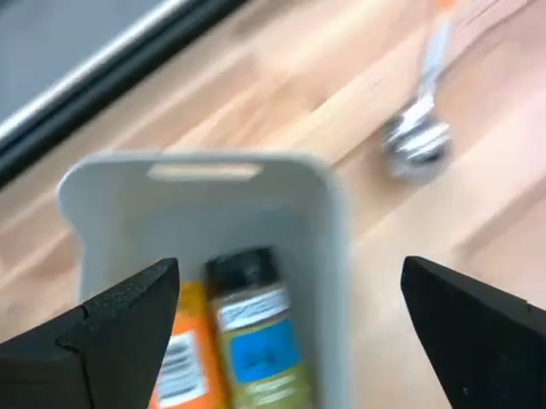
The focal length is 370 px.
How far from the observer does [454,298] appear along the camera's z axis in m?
0.083

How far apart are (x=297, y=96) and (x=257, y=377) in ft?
0.608

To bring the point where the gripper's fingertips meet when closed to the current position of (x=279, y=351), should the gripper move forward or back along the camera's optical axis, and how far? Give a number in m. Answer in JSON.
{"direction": "forward", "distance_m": 0.078}

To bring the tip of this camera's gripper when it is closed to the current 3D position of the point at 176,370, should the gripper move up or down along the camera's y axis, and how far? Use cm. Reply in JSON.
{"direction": "down", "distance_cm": 6.6}

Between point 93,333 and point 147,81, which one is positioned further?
point 147,81

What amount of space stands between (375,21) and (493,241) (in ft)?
0.574

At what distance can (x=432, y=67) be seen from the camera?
0.266 meters

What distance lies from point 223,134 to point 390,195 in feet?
0.404

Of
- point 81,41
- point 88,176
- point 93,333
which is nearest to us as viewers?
point 93,333

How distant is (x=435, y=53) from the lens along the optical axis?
268mm

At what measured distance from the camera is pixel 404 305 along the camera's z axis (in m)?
0.242

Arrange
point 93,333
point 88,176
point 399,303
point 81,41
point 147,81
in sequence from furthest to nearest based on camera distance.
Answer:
point 81,41
point 147,81
point 399,303
point 88,176
point 93,333

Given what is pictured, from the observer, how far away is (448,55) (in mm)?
268

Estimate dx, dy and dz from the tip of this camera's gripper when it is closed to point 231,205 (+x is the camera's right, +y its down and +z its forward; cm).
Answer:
(-3.4, -2.0, 14.1)

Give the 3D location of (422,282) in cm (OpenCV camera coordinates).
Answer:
(3.8, 2.0, 9.6)

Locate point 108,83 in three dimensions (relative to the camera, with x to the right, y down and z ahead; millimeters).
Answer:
(-117, -86, 256)

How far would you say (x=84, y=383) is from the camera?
0.059m

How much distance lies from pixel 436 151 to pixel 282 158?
0.386ft

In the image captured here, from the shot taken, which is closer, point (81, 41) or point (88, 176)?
point (88, 176)

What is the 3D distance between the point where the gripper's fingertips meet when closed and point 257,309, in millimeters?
90

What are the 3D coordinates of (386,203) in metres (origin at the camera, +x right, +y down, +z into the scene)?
(0.076, 0.000, 0.252)

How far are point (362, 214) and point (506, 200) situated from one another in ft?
0.316

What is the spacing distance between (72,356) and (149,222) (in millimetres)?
202

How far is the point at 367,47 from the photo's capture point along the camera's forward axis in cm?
26.9

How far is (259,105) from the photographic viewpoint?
0.866ft

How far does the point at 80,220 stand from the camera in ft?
0.652

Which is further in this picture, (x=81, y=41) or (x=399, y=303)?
(x=81, y=41)
